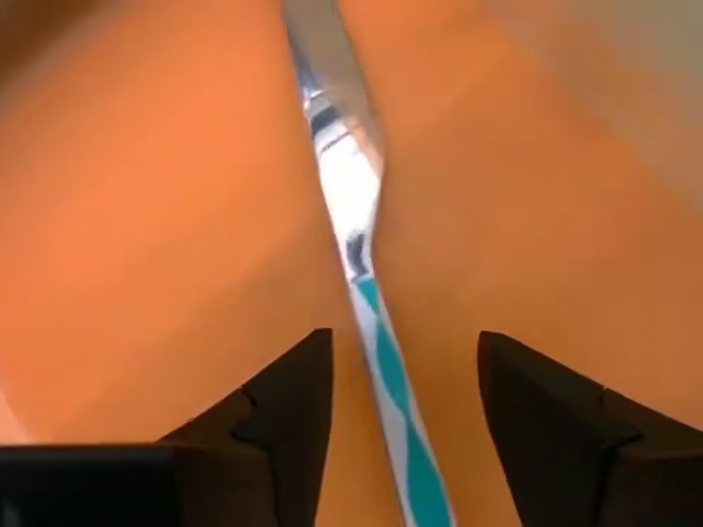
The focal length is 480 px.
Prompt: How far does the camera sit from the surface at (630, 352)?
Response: 10.5 cm

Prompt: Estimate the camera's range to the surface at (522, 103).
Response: 11.6 cm

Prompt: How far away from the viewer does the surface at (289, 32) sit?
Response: 12.4 cm

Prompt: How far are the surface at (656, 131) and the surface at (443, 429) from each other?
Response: 8.7 cm

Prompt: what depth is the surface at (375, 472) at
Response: 10.8 cm

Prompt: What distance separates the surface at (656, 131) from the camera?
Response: 11.0 cm

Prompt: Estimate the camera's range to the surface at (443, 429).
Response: 10.8 cm

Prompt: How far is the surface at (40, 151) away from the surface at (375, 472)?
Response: 11.8 cm

